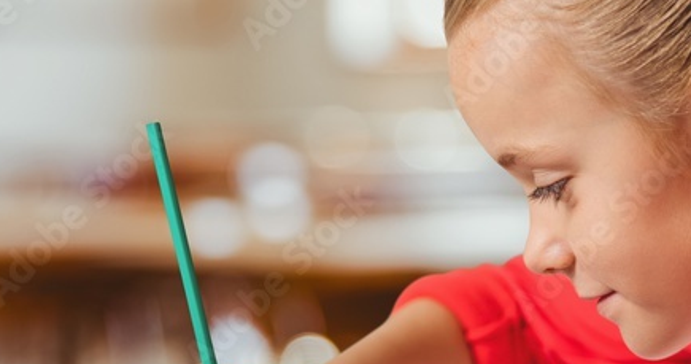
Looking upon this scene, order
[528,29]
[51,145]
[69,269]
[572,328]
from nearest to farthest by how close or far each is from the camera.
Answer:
[528,29]
[572,328]
[69,269]
[51,145]

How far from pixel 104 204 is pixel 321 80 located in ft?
3.21

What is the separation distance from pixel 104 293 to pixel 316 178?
560mm

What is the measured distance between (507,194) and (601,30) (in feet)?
7.18

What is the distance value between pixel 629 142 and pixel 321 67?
2.89 metres

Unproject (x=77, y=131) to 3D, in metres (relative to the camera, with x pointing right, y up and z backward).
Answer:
(-0.70, 0.13, -3.50)

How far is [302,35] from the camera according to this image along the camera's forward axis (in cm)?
353

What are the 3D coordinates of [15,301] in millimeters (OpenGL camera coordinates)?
(-673, -243, -2738)

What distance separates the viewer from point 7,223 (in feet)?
8.71

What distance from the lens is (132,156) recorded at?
334 centimetres

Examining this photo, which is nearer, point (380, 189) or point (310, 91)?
point (380, 189)

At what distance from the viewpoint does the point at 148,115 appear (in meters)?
3.56

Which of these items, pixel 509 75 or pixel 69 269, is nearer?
pixel 509 75

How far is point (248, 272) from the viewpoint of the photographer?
262cm

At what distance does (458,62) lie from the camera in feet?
2.28

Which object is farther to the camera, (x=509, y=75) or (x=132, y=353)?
(x=132, y=353)

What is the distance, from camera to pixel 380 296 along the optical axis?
2.63 m

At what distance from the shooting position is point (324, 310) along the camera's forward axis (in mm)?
2715

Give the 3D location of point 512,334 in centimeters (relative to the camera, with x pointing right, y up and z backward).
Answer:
(12, -11, -93)

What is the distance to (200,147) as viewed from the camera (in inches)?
125

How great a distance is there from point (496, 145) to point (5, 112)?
2.94m

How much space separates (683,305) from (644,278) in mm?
36

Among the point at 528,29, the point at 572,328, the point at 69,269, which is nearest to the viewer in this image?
the point at 528,29
